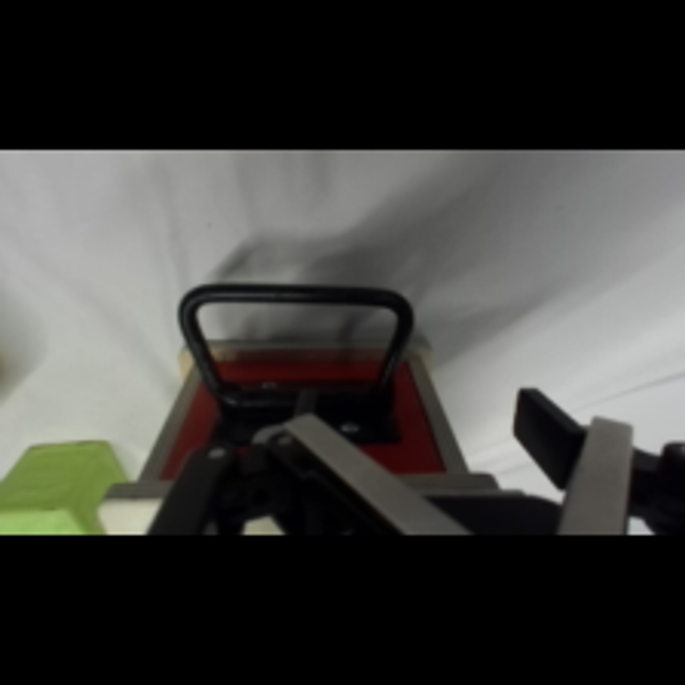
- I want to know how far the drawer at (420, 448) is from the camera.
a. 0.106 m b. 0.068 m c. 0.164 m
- c. 0.164 m
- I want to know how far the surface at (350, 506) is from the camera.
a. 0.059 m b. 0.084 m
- b. 0.084 m
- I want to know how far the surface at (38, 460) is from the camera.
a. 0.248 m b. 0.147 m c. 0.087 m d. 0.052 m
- a. 0.248 m
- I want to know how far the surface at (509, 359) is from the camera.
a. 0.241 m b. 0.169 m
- a. 0.241 m
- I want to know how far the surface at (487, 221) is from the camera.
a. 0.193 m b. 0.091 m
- a. 0.193 m
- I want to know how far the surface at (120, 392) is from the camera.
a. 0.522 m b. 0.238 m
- b. 0.238 m
